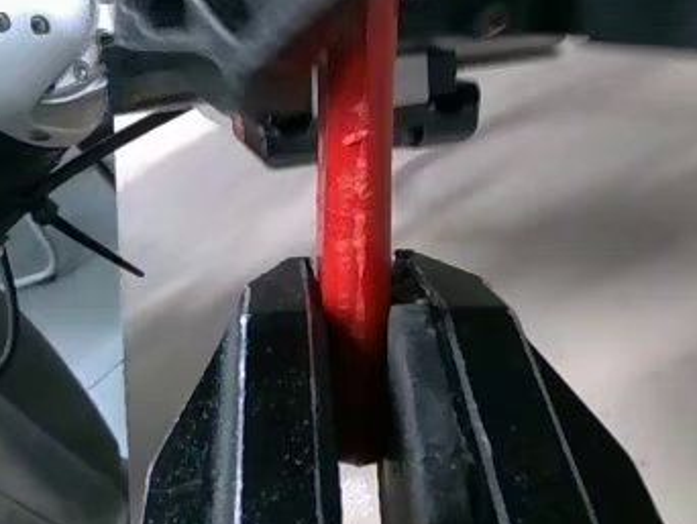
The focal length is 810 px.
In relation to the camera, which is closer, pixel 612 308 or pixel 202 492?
pixel 202 492

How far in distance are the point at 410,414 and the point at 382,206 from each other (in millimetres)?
20

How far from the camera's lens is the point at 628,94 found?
250 mm

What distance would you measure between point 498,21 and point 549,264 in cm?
10.8

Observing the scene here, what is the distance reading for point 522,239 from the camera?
0.775ft

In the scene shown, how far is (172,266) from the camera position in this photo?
0.31m

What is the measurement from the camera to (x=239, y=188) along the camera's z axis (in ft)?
1.05

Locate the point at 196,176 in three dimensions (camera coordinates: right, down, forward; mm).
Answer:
(-65, -37, 340)

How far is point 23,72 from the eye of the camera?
214 mm

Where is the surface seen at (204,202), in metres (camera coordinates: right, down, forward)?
(-0.059, -0.024, 0.325)

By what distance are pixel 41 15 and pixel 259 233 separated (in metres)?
0.12

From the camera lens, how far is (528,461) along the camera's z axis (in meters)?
0.07

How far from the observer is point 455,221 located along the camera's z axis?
0.25 m

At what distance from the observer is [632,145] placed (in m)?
0.24

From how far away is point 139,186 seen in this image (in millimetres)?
361

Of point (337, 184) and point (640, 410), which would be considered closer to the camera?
point (337, 184)

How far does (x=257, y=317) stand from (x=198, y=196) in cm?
26.1

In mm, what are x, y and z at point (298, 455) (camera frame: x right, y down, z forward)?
(-4, 15, 64)

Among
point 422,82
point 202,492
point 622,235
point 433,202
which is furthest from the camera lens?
point 433,202

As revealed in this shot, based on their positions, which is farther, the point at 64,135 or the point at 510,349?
the point at 64,135

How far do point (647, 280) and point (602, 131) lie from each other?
5.7cm

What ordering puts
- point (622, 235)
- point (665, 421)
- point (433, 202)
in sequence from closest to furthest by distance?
point (665, 421), point (622, 235), point (433, 202)

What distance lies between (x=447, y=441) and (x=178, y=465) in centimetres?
2.2
